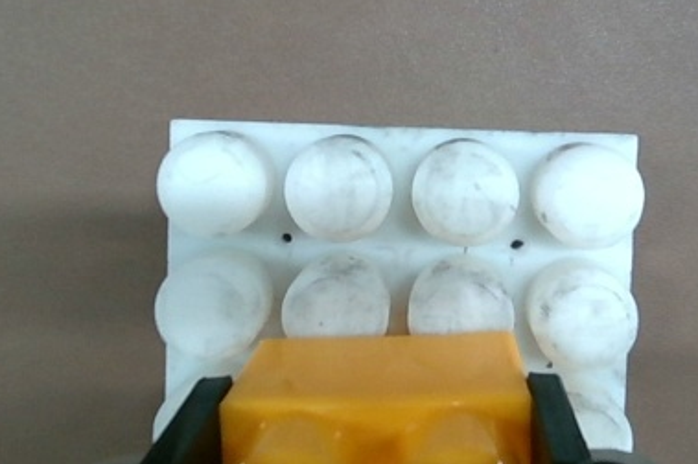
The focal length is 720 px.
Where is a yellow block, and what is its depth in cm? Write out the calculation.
Position in the image: (360, 440)
Edges: (225, 459), (529, 450)
Apparent span = sqrt((529 - 225)^2 + (459 - 450)^2) = 304 px
Real span ≈ 5.6 cm
Depth = focal length * real span / apparent span = 720 * 5.6 / 304 = 13.3 cm
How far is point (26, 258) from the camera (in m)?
0.199
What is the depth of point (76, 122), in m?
0.197
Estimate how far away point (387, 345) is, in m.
0.155
